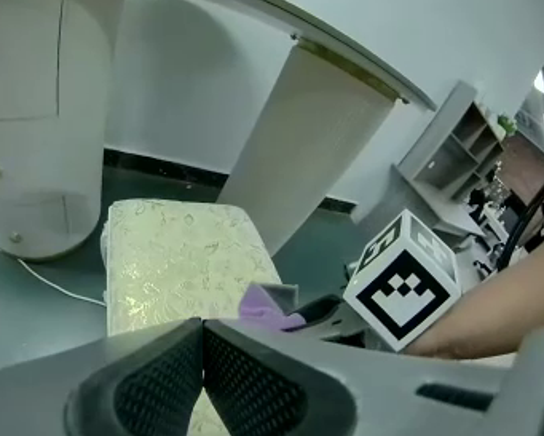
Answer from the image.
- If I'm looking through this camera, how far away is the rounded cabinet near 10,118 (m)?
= 0.221
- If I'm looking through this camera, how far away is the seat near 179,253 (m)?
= 0.309
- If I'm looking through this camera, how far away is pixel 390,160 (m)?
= 1.424
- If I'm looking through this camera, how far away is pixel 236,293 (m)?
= 0.318
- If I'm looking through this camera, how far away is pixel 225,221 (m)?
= 0.402
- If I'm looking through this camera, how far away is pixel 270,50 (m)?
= 0.774
